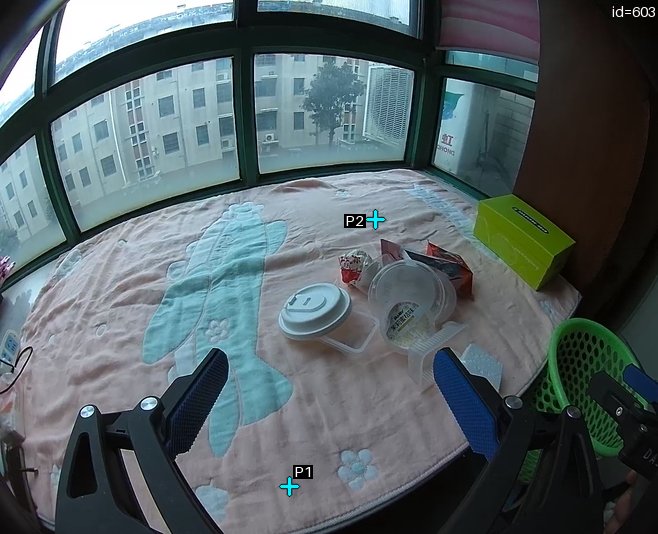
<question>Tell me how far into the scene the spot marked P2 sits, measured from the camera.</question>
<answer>0.539 m.</answer>
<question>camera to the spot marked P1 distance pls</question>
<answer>0.174 m.</answer>
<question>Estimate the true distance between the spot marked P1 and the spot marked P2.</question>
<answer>0.507 m.</answer>
